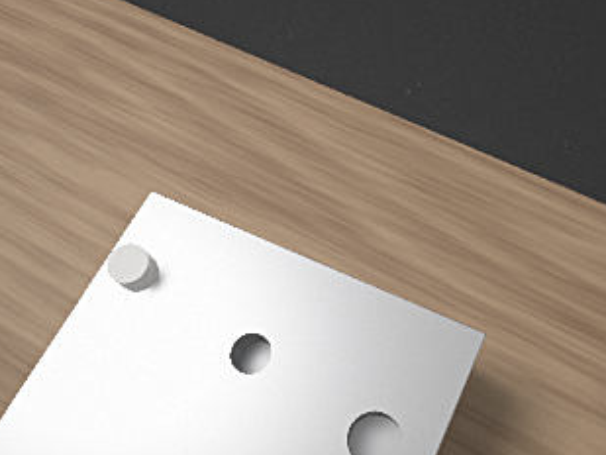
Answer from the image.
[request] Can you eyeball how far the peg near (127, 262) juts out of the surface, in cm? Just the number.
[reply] 1.1
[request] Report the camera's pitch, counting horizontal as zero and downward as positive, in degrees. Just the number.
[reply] 63
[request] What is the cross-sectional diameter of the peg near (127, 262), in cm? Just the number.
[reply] 1.7
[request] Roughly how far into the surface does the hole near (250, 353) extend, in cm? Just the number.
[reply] 1.4
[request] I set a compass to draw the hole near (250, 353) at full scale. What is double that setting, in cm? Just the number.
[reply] 1.7
